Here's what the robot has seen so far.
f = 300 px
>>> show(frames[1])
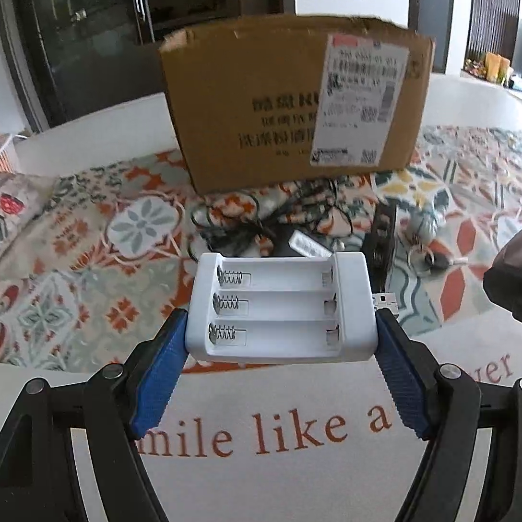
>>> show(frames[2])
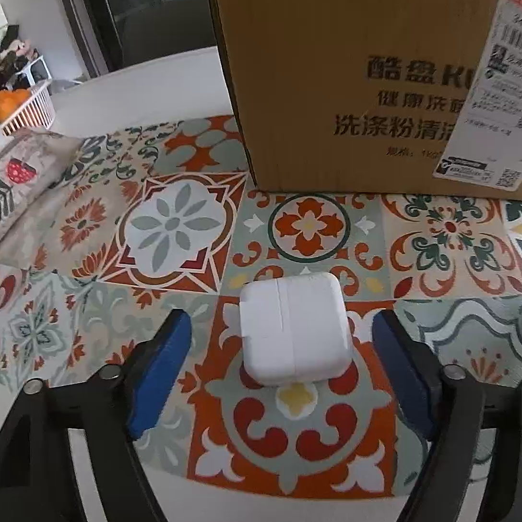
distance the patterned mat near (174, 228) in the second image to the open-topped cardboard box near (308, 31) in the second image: 5.8 inches
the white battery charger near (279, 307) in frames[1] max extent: 3.0 inches
